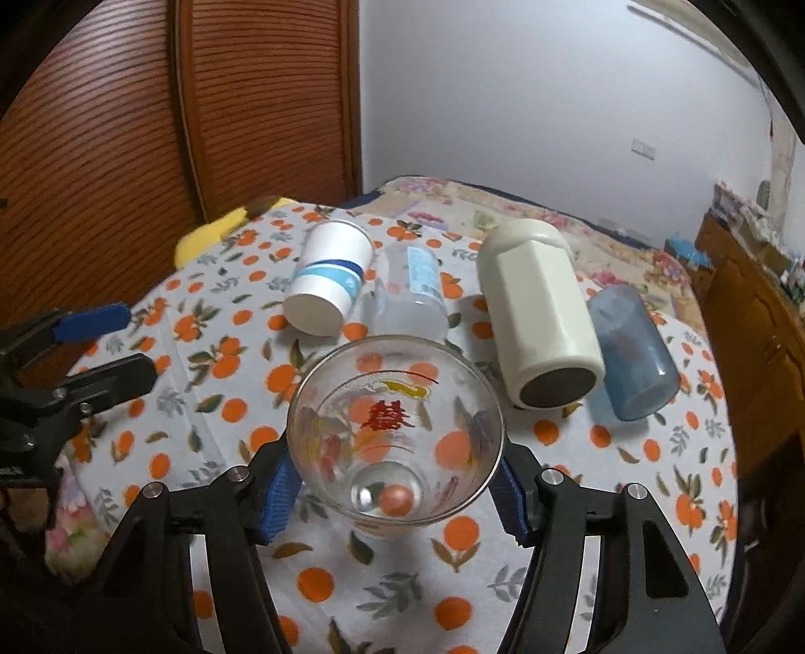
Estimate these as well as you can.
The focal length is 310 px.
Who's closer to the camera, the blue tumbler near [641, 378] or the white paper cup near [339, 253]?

the blue tumbler

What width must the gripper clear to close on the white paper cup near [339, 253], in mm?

55 mm

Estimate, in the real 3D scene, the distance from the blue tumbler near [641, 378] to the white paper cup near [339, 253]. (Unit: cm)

25.2 cm

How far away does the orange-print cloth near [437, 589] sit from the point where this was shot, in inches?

4.9 in

